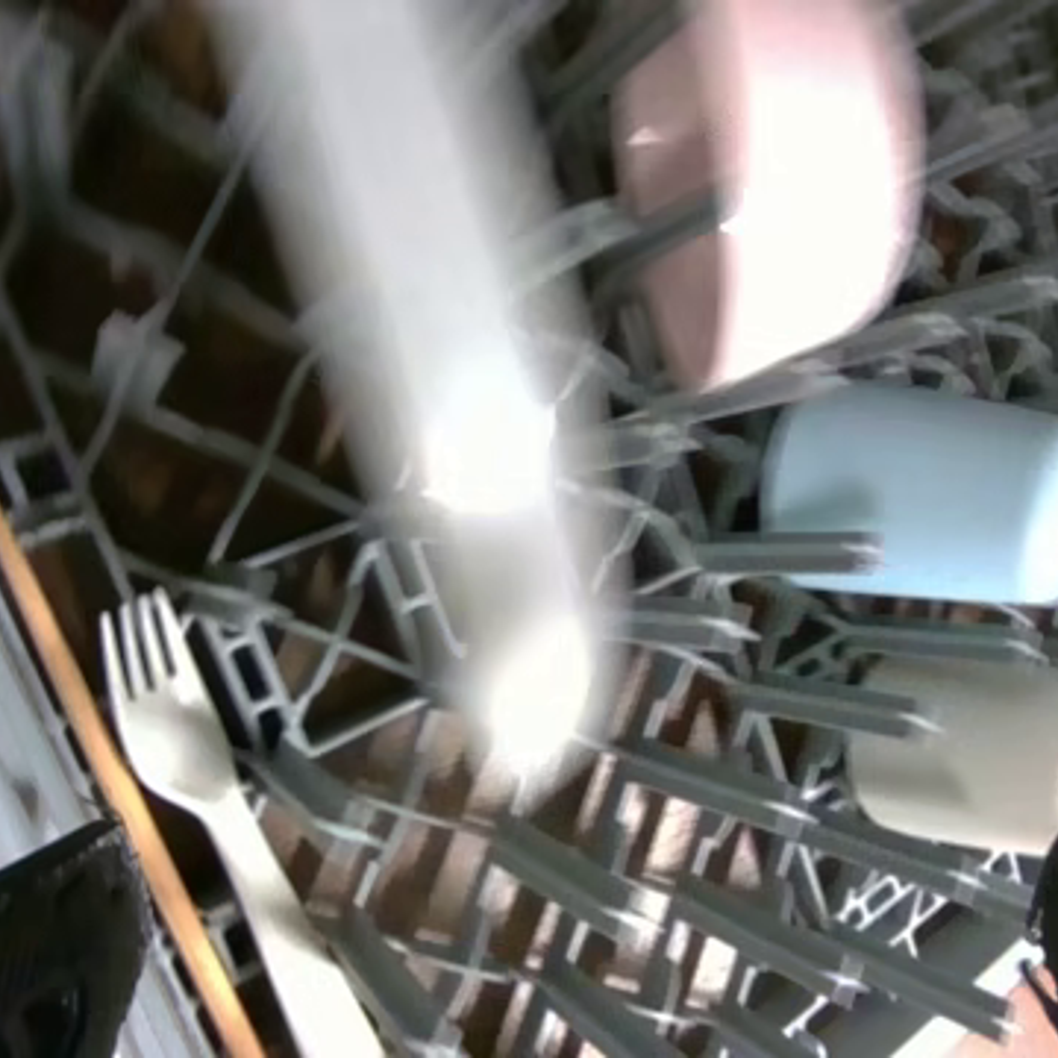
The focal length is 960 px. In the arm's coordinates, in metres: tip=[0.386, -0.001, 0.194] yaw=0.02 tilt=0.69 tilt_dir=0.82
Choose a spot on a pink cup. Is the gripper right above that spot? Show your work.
Pink cup: at (774, 163)
Where the gripper would land: (246, 681)
Error right in the picture: about 0.088 m
Error up in the picture: about 0.121 m
Picture right, in the arm's axes = (cos(yaw), sin(yaw)) = (cos(0.02), sin(0.02)) = (1.000, 0.020)
Picture up, in the arm's axes = (-sin(yaw), cos(yaw)) = (-0.020, 1.000)
Move = error right * picture right + error up * picture up = 0.088 * (1.000, 0.020) + 0.121 * (-0.020, 1.000) = (0.086, 0.123) m
Goal = tip + move = (0.386, -0.001) + (0.086, 0.123) = (0.472, 0.122) m
Length of the move = sqrt(0.086^2 + 0.123^2) = 0.150 m
Lined up (within 0.02 m)? 0.150 >= 0.02, so no
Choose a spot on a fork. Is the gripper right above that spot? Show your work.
Fork: at (207, 780)
Where the gripper would land: (246, 681)
Error right in the picture: about -0.011 m
Error up in the picture: about -0.023 m
Picture right, in the arm's axes = (cos(yaw), sin(yaw)) = (cos(0.02), sin(0.02)) = (1.000, 0.020)
Picture up, in the arm's axes = (-sin(yaw), cos(yaw)) = (-0.020, 1.000)
Move = error right * picture right + error up * picture up = -0.011 * (1.000, 0.020) + (-0.023) * (-0.020, 1.000) = (-0.011, -0.023) m
Goal = tip + move = (0.386, -0.001) + (-0.011, -0.023) = (0.375, -0.024) m
Length of the move = sqrt((-0.011)^2 + (-0.023)^2) = 0.025 m
Lined up (within 0.02 m)? 0.025 >= 0.02, so no
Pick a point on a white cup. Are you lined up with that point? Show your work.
White cup: at (1000, 756)
Where the gripper would land: (246, 681)
Error right in the picture: about 0.219 m
Error up in the picture: about -0.027 m
Picture right, in the arm's axes = (cos(yaw), sin(yaw)) = (cos(0.02), sin(0.02)) = (1.000, 0.020)
Picture up, in the arm's axes = (-sin(yaw), cos(yaw)) = (-0.020, 1.000)
Move = error right * picture right + error up * picture up = 0.219 * (1.000, 0.020) + (-0.027) * (-0.020, 1.000) = (0.220, -0.023) m
Goal = tip + move = (0.386, -0.001) + (0.220, -0.023) = (0.606, -0.024) m
Length of the move = sqrt(0.220^2 + (-0.023)^2) = 0.221 m
Lined up (within 0.02 m)? 0.221 >= 0.02, so no
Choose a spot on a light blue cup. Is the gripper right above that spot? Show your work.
Light blue cup: at (930, 504)
Where the gripper would land: (246, 681)
Error right in the picture: about 0.180 m
Error up in the picture: about 0.051 m
Picture right, in the arm's axes = (cos(yaw), sin(yaw)) = (cos(0.02), sin(0.02)) = (1.000, 0.020)
Picture up, in the arm's axes = (-sin(yaw), cos(yaw)) = (-0.020, 1.000)
Move = error right * picture right + error up * picture up = 0.180 * (1.000, 0.020) + 0.051 * (-0.020, 1.000) = (0.179, 0.055) m
Goal = tip + move = (0.386, -0.001) + (0.179, 0.055) = (0.565, 0.054) m
Length of the move = sqrt(0.179^2 + 0.055^2) = 0.187 m
Lined up (within 0.02 m)? 0.187 >= 0.02, so no
